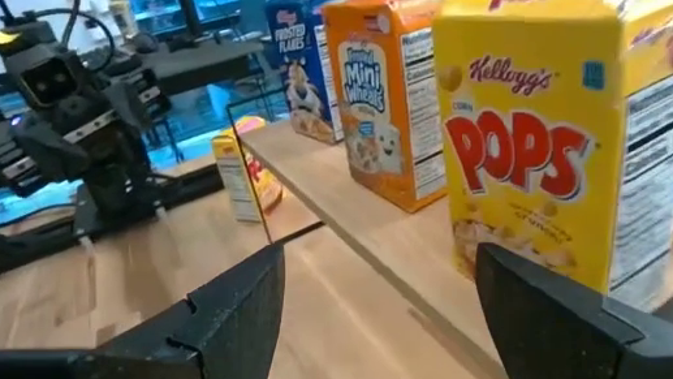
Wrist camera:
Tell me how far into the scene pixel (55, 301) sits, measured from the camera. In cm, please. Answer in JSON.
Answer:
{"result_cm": 50.6}
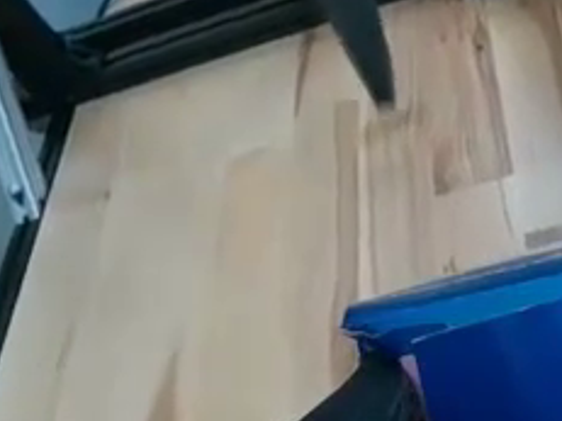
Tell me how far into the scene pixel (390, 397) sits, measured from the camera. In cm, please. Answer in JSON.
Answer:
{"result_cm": 8.7}
